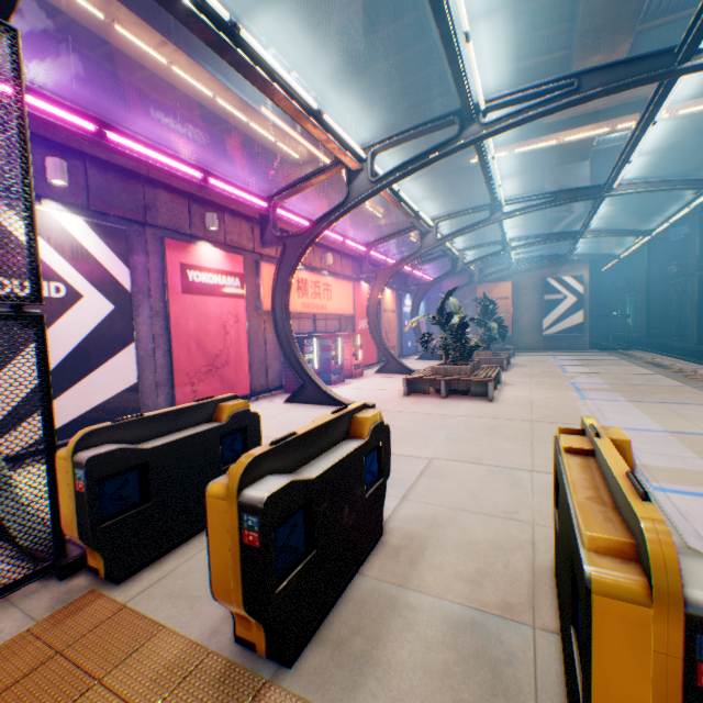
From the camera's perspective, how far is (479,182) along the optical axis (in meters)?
29.1

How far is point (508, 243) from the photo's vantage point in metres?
20.6

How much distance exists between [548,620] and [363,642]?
1.38 metres

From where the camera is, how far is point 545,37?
53.8 ft

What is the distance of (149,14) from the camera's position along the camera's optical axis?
1324cm

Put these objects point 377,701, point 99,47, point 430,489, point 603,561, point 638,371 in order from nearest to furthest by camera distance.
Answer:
1. point 603,561
2. point 377,701
3. point 430,489
4. point 638,371
5. point 99,47

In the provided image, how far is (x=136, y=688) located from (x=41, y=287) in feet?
10.5

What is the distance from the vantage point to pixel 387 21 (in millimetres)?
15305

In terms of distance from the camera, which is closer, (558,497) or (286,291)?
(558,497)

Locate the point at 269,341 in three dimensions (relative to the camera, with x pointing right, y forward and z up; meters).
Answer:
(-2.83, 12.15, 0.36)

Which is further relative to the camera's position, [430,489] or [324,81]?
[324,81]

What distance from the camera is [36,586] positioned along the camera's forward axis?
10.4 feet

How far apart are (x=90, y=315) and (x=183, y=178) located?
3.63 m

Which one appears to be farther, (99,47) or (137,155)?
(99,47)

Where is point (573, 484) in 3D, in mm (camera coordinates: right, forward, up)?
(1284, 2029, -770)

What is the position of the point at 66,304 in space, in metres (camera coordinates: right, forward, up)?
(-5.42, 6.69, 0.89)

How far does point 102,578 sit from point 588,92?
423 inches

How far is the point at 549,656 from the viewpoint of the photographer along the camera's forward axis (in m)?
2.32

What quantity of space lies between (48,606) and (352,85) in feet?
67.3

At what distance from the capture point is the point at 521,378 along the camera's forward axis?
553 inches

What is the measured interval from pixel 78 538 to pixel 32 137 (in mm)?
7194

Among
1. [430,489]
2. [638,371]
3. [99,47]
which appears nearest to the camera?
[430,489]

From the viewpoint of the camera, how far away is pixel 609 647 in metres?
1.33
